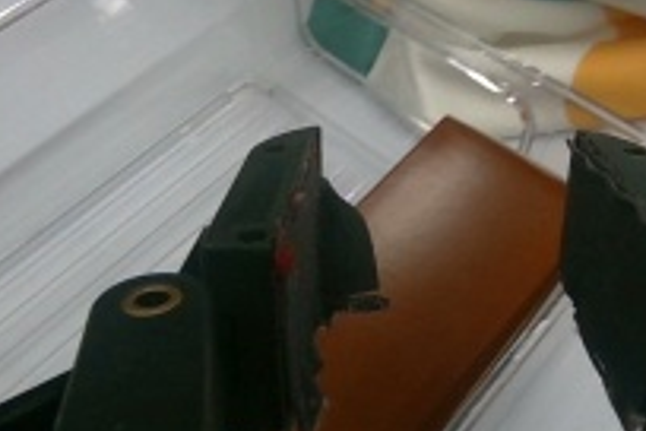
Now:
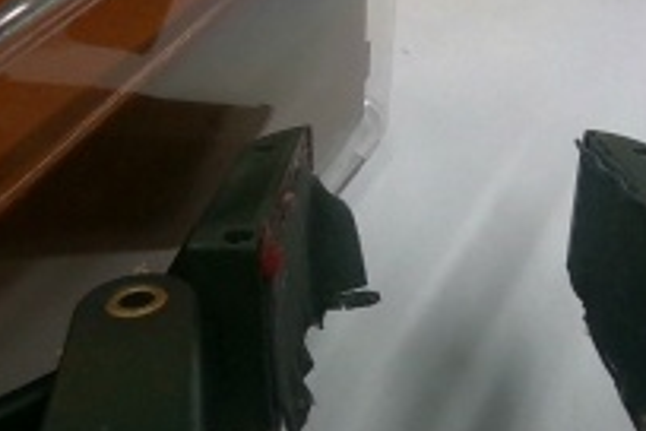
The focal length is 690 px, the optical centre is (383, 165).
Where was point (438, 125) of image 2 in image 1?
hidden
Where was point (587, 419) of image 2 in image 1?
out of view
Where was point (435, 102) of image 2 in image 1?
hidden
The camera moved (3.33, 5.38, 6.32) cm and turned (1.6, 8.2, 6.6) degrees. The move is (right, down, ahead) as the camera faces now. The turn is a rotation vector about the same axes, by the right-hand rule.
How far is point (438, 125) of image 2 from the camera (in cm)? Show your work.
Match in image 1: hidden, so can't triangulate
Depth ≈ 15.2 cm
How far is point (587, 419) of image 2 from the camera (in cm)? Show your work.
Match in image 1: out of view, so can't triangulate
Depth ≈ 11.4 cm
